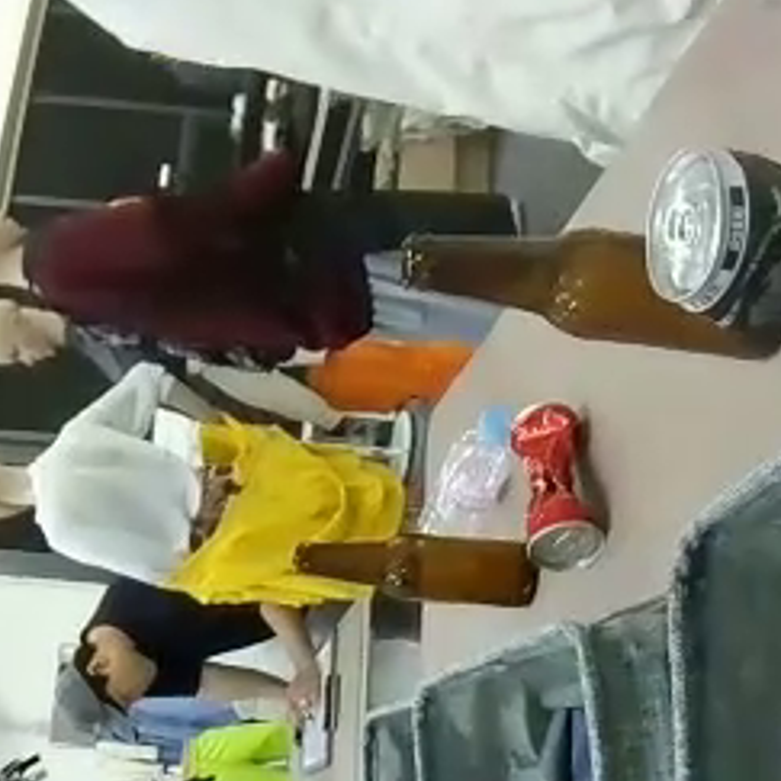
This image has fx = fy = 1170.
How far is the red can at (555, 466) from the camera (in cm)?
84.8
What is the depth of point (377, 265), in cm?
245.3
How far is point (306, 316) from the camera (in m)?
2.47
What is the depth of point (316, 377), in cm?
316.6
